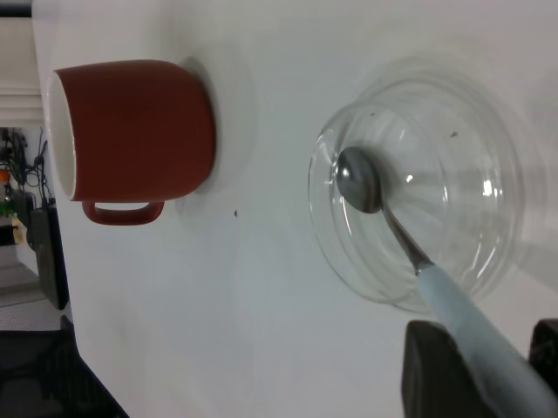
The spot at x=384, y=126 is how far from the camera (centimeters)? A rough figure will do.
21cm or so.

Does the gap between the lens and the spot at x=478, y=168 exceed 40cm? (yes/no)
no

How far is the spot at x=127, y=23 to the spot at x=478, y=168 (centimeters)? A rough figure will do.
Looks like 37cm.

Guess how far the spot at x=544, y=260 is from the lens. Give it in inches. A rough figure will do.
Looks like 7in.

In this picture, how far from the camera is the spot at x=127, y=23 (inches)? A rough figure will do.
Maybe 18in.

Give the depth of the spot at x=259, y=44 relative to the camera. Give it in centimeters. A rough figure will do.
Estimated at 29cm.

